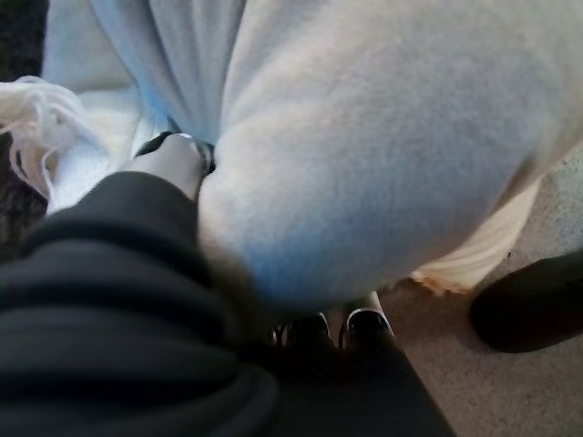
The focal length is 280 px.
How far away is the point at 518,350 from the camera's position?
270mm

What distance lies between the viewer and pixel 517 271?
274mm

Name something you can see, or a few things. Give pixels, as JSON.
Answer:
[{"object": "cushion", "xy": [383, 147]}]

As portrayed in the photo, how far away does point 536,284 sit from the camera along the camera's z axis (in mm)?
256

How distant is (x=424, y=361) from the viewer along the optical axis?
0.295 meters

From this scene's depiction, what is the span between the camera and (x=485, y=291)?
0.281 m

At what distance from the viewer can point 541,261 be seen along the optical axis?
26.8cm

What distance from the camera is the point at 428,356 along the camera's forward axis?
29.6 centimetres
